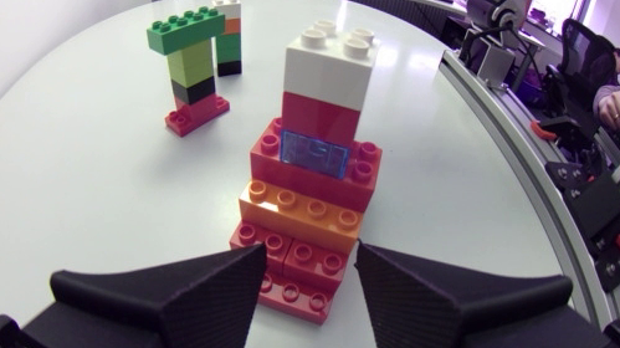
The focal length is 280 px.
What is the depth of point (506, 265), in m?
0.189
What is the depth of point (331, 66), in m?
0.094
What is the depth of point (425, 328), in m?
0.061
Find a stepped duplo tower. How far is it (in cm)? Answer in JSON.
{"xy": [312, 159], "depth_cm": 12.7}
